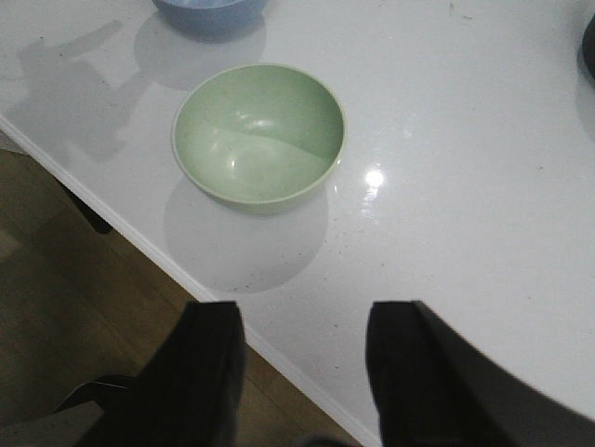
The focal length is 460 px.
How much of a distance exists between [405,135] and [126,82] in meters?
0.27

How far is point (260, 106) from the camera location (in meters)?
0.40

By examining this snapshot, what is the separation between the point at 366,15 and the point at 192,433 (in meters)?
0.49

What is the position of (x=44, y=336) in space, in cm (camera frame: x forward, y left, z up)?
(109.1, 59.1, -29.2)

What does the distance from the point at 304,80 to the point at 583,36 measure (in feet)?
1.01

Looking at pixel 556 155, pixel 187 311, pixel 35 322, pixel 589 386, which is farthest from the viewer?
pixel 35 322

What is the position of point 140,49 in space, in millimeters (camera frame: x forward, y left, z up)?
(469, 156, 165)

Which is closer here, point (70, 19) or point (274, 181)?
point (274, 181)

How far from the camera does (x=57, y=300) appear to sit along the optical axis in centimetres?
113.2

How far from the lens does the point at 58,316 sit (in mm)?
1113

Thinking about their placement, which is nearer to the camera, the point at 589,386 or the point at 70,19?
the point at 589,386

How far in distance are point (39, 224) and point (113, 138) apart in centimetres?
96.3

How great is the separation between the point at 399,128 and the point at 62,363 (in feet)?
3.26

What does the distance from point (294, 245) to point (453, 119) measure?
19.4 centimetres

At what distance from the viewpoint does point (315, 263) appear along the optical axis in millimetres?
359

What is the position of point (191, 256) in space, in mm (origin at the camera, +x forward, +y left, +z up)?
(363, 81, -35)

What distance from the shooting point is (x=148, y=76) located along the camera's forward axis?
1.482 ft

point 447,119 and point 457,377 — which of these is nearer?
point 457,377

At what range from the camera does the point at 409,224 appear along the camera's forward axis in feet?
1.23

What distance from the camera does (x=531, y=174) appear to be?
396 mm

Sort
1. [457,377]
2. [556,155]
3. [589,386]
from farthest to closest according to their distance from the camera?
[556,155], [589,386], [457,377]

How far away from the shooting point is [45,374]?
3.451ft

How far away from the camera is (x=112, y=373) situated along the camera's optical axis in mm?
1052
